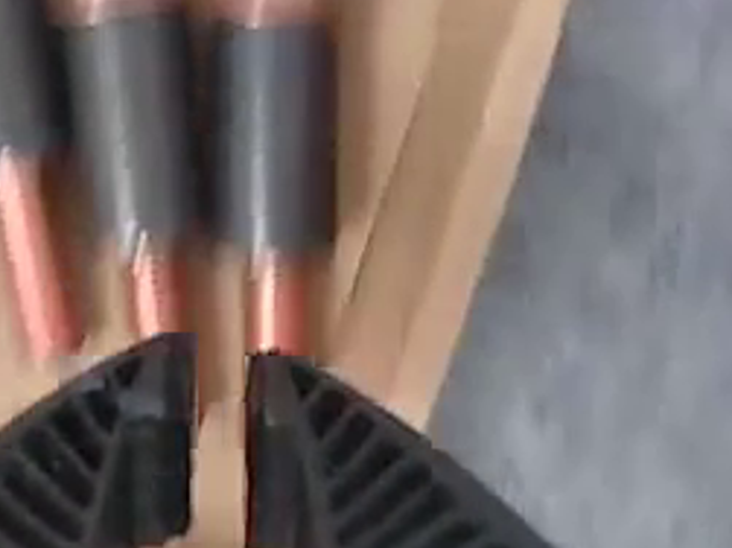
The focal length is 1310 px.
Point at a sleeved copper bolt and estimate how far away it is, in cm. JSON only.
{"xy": [275, 53], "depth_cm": 17.3}
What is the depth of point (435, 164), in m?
0.175
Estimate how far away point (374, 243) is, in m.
0.191
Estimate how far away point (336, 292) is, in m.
0.193
